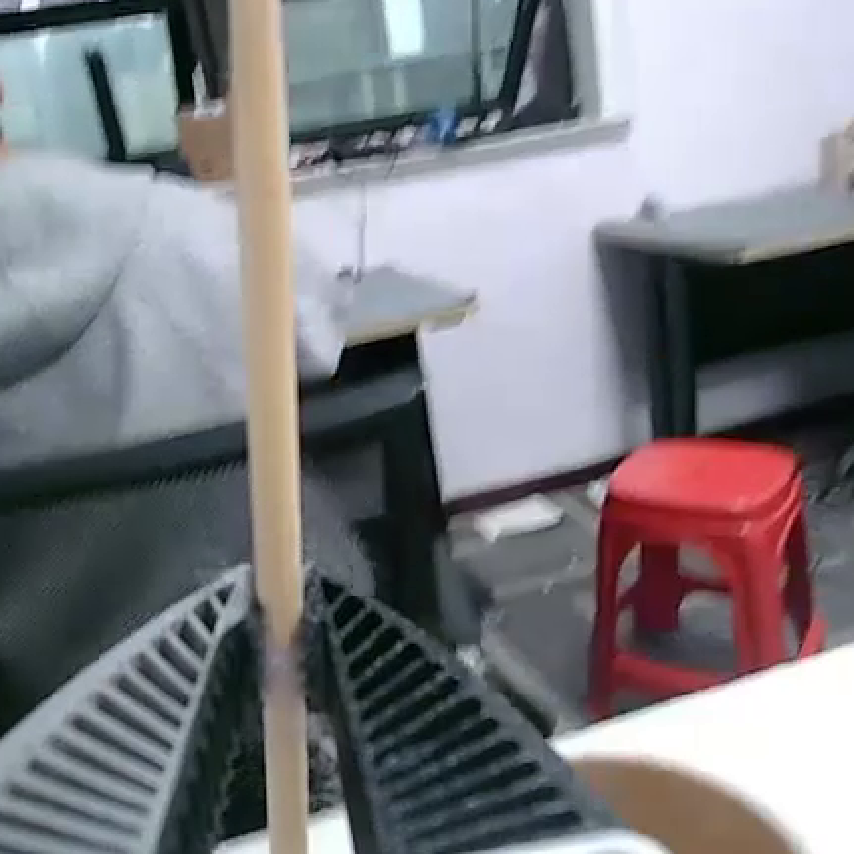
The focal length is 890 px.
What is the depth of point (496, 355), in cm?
221.3
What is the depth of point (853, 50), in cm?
224.4
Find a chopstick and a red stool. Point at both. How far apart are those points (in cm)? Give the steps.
Chopstick: at (262, 246), depth ~ 10.9 cm
Red stool: at (710, 543), depth ~ 133.5 cm
Offset in the image plane ~ 61.7 cm
Depth offset = 133.5 - 10.9 = 122.6 cm
Straight-line distance = sqrt(offset in the image plane**2 + depth offset**2) = sqrt(61.7**2 + 122.6**2) = 137.3 cm
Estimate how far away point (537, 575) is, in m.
1.942
